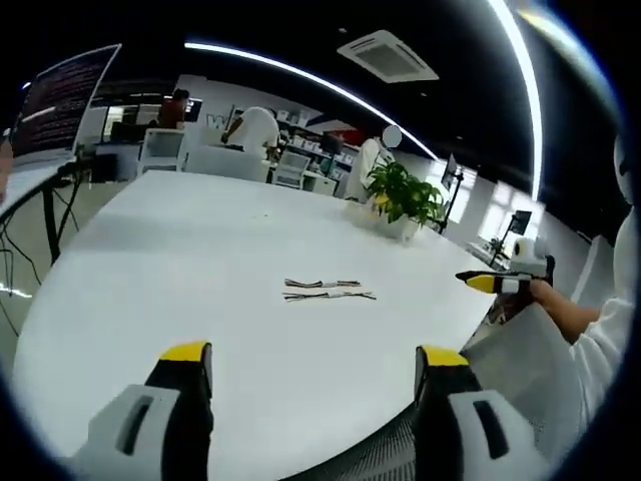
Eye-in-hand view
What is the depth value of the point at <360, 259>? 54.9 centimeters
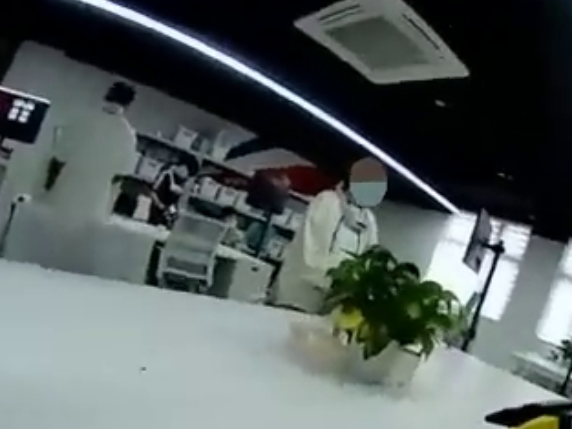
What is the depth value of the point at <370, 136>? 512.4 centimeters
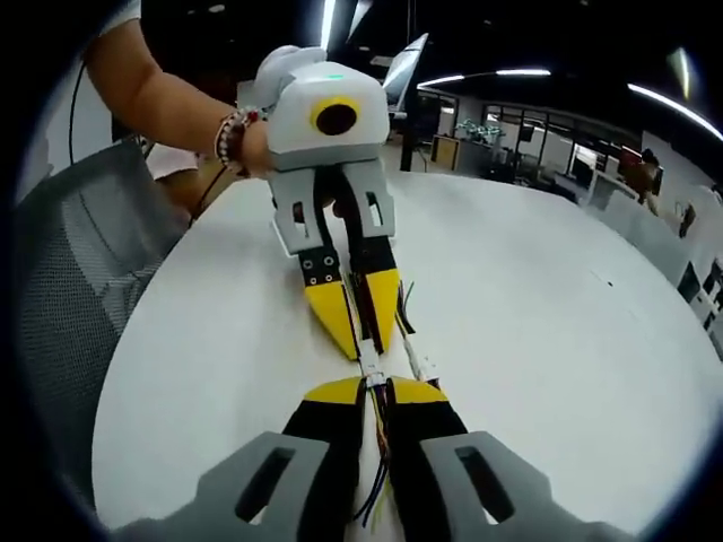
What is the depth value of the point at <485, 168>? 404.2 centimeters
